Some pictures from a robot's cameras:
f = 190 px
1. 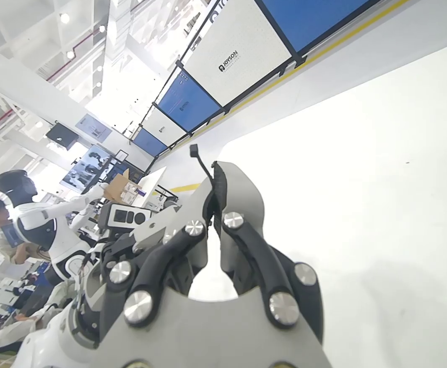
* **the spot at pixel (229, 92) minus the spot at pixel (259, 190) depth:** 2.3 m.
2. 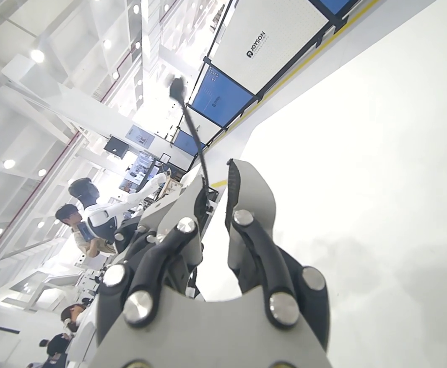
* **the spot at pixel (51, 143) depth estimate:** 4.1 m.
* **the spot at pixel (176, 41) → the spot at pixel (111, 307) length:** 6.1 m.
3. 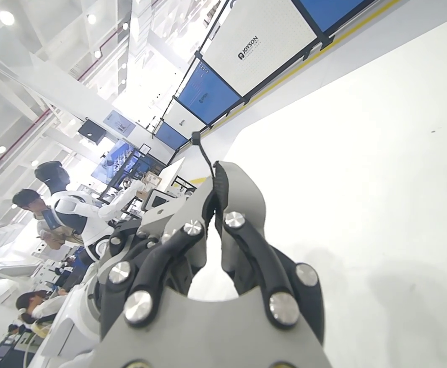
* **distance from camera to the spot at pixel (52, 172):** 1.2 m.
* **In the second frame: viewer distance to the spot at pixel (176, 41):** 4.7 m.
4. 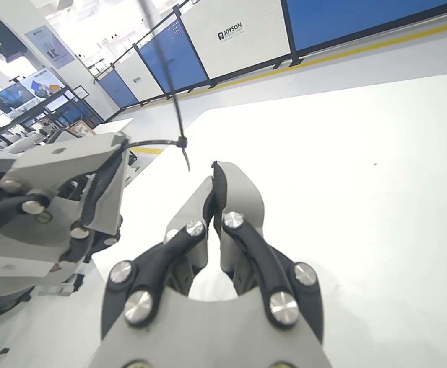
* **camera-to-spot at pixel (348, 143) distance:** 0.3 m.
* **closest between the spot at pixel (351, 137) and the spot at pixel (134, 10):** The spot at pixel (351, 137).
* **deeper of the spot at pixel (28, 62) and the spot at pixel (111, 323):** The spot at pixel (28, 62).
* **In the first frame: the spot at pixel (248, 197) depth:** 0.1 m.
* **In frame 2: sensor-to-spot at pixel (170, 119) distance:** 5.1 m.
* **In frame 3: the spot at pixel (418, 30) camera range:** 1.1 m.
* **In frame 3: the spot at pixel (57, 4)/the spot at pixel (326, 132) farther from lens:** The spot at pixel (57, 4).
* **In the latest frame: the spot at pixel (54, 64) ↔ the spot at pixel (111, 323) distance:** 4.8 m.
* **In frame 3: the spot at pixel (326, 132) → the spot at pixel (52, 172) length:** 1.5 m.
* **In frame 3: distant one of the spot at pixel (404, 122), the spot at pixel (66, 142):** The spot at pixel (66, 142).
